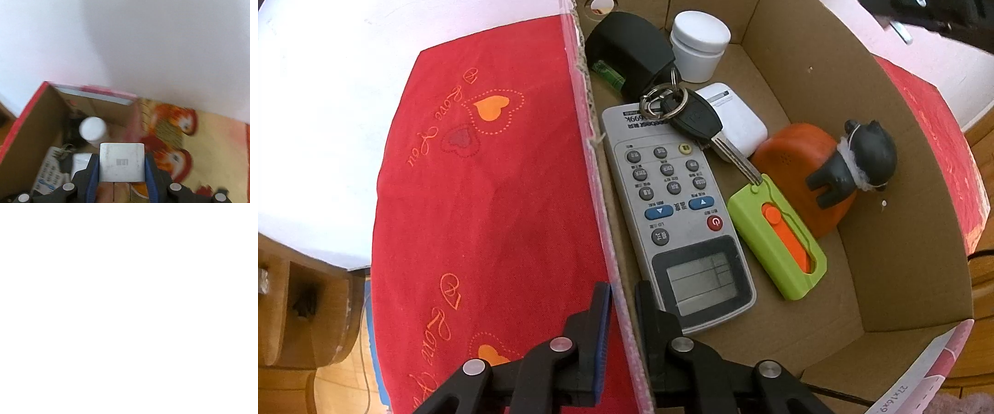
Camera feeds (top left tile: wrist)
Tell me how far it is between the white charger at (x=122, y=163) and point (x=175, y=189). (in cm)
4.8 cm.
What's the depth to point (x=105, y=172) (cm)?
10.5 cm.
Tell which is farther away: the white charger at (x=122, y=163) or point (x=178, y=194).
The white charger at (x=122, y=163).
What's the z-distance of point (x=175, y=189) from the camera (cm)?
7.1 cm.
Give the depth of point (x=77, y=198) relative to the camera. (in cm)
6.7 cm.
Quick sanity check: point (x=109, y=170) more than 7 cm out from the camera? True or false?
True.
